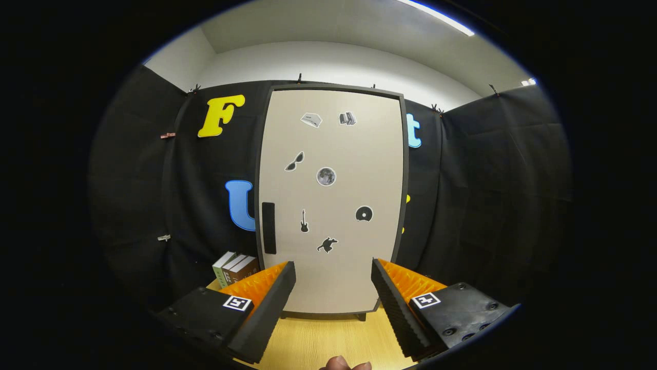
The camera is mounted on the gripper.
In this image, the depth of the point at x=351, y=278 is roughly 0.432 m.
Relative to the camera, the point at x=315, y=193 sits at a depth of 0.398 m.
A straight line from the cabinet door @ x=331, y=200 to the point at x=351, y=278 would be 0.277 m long.
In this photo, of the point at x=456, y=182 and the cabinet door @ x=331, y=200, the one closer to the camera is the cabinet door @ x=331, y=200.
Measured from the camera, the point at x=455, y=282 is 0.784 m away.
